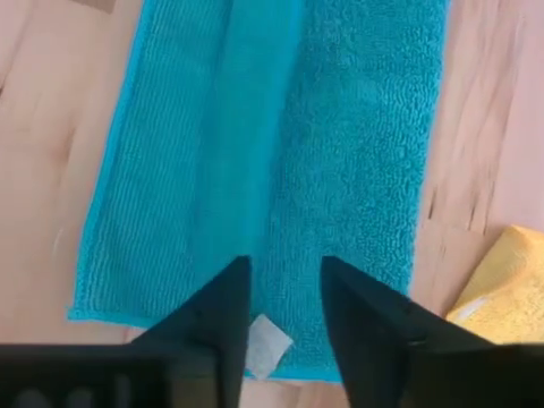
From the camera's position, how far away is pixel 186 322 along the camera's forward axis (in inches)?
2.54

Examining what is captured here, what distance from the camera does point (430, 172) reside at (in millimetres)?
205

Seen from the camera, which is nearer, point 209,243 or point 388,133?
point 209,243

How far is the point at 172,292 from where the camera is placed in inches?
6.35

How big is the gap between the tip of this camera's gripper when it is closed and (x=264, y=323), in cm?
7.3

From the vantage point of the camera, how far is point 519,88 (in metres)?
0.224

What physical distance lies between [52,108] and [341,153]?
13.4cm

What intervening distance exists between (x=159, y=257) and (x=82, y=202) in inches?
1.62

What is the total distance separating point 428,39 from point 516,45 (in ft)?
0.216

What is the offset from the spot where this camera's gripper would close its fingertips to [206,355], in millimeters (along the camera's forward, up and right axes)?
(-59, -2, -13)

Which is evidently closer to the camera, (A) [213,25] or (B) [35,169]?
(B) [35,169]

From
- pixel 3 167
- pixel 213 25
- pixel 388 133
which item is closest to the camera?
pixel 3 167

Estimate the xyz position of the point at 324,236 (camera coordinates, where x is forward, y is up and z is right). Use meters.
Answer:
(0.181, -0.016, 0.025)

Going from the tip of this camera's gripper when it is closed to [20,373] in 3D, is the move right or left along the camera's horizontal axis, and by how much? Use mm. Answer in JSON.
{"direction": "left", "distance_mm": 28}

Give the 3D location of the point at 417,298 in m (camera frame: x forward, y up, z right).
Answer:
(0.201, -0.051, 0.078)

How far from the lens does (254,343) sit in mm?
171

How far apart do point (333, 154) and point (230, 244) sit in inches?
2.64

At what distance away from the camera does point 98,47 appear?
15.8 cm

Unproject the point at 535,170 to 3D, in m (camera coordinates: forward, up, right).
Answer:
(0.226, 0.020, 0.156)

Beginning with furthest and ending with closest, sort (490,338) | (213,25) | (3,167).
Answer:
(490,338) > (213,25) > (3,167)

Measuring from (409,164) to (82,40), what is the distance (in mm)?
167

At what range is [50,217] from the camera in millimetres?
151

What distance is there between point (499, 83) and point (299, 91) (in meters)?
0.126

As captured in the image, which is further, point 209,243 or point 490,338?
point 490,338

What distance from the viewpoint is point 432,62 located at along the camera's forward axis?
0.199 metres

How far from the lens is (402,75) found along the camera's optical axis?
0.194 meters

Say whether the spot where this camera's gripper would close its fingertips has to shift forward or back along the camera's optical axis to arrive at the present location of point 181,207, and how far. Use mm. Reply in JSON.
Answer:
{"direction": "forward", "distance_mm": 55}
